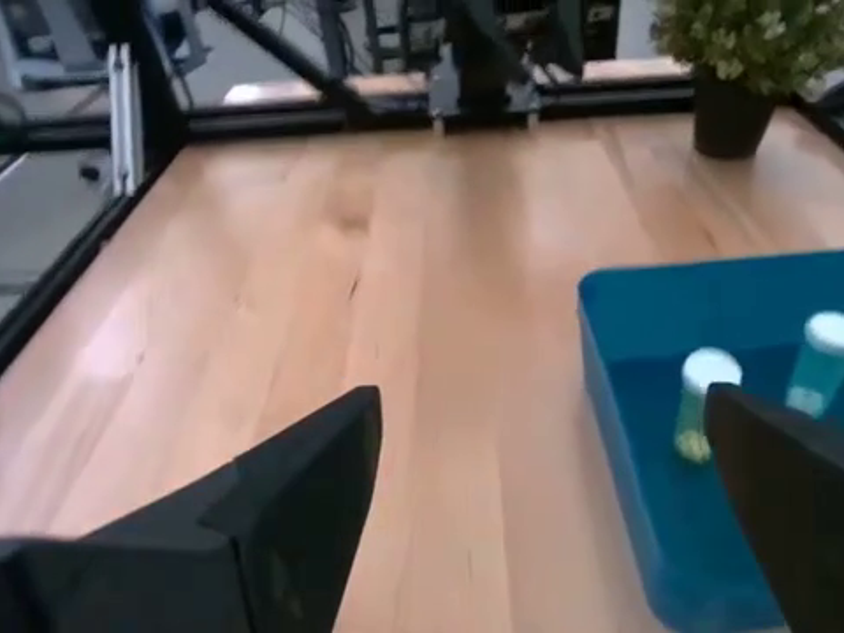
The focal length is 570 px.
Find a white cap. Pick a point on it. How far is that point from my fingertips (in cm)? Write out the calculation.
Where the fingertips would meet: at (558, 415), depth ≈ 10.9 cm
White cap: at (711, 368), depth ≈ 27.1 cm
Ahead = object depth - fingertip depth = 27.1 - 10.9 = 16.2 cm
Right of the fingertips ≈ 8.9 cm
Down from the fingertips ≈ 0.6 cm
Total distance = sqrt(ahead^2 + right^2 + down^2) = sqrt(16.2^2 + 8.9^2 + 0.6^2) = 18.5 cm
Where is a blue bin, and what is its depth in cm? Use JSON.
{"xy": [665, 310], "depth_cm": 35.0}
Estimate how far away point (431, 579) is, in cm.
26.1
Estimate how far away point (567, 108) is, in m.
0.653
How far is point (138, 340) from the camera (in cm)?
39.6
